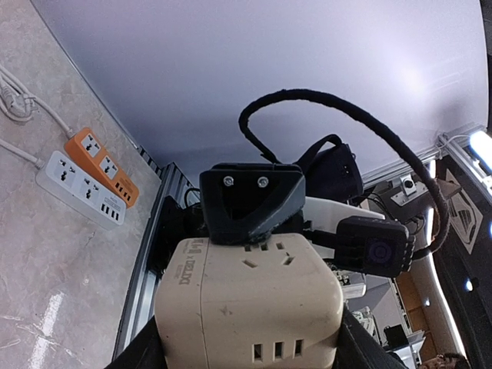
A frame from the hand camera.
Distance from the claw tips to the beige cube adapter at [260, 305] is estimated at 3 centimeters.
